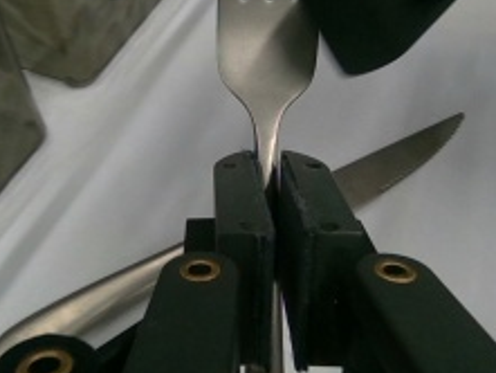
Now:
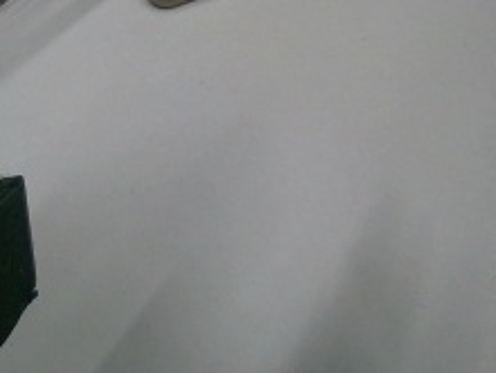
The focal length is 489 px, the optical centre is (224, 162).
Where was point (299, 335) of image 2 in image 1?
out of view
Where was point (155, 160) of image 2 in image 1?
out of view
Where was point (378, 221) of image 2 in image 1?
out of view
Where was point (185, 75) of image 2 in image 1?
out of view
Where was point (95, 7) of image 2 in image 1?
out of view
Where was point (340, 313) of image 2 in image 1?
out of view
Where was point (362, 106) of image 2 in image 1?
out of view
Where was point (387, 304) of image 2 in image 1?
out of view
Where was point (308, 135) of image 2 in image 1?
out of view
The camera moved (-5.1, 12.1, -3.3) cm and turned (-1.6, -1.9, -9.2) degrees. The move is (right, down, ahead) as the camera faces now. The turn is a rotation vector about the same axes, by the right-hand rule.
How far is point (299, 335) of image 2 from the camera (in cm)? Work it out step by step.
Same point in image 1: out of view, so can't triangulate
Depth ≈ 12.7 cm
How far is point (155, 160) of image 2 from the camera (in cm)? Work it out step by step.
Same point in image 1: out of view, so can't triangulate
Depth ≈ 15.7 cm
